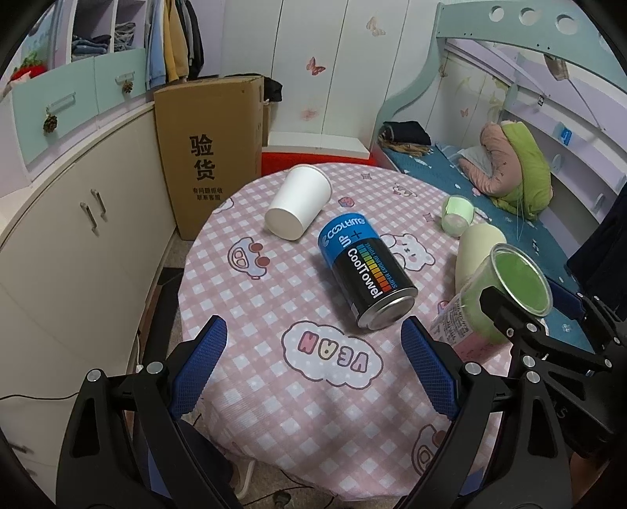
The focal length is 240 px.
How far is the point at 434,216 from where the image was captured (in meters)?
0.394

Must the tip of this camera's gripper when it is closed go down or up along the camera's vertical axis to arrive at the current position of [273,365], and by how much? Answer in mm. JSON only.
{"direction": "down", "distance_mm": 65}

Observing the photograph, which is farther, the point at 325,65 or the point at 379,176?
the point at 325,65

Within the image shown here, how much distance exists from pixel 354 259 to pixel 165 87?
41.96 inches

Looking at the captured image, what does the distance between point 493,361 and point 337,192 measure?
352mm

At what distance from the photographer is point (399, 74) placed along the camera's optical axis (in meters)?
1.235

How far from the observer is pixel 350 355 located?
0.207m

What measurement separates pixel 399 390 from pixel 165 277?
46.28 inches

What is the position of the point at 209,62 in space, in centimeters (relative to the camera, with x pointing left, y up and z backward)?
(64.0, 115.7, -102.0)

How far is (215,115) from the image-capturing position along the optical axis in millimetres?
767

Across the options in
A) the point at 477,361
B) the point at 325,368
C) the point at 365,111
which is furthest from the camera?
the point at 365,111

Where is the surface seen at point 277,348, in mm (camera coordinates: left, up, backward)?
(33, -87, -204)

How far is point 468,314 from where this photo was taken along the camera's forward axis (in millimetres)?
141

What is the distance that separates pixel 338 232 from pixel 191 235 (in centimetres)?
118.9

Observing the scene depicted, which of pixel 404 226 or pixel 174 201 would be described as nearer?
pixel 404 226

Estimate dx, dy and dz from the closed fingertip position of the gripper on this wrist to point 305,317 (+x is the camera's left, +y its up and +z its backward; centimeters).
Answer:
(0.8, -3.0, -10.0)

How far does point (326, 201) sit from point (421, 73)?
5.352ft

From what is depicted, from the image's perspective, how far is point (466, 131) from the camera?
1517 millimetres

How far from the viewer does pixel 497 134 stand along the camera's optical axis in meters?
1.080

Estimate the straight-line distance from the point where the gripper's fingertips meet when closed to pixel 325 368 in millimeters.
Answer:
96

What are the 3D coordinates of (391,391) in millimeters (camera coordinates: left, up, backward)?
(-70, -127, -183)

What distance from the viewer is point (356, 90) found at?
1.330m

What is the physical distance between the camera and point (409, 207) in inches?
15.87

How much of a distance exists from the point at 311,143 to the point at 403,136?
1.945 ft

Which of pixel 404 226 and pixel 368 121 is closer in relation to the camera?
pixel 404 226

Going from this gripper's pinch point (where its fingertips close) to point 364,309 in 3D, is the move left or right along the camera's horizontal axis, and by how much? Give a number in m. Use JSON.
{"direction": "right", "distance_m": 0.042}

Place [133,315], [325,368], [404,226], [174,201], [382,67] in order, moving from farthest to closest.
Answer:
[382,67] > [174,201] > [133,315] > [404,226] > [325,368]
